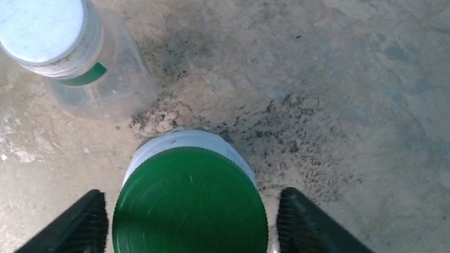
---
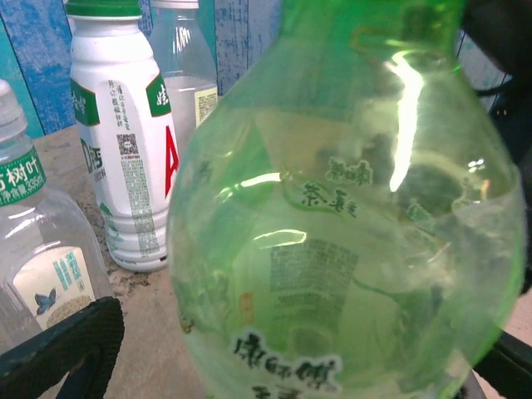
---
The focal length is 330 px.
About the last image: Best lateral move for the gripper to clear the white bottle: right.
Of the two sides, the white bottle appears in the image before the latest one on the left.
